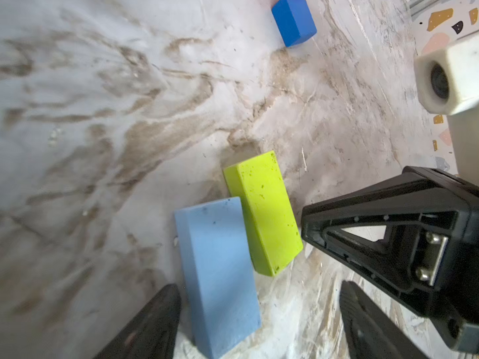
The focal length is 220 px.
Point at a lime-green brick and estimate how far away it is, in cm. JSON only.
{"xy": [254, 177], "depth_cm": 12.1}
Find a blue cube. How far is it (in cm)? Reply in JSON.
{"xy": [292, 14], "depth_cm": 16.9}
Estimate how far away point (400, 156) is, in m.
0.339
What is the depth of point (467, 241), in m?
0.109
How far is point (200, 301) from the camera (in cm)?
9.4
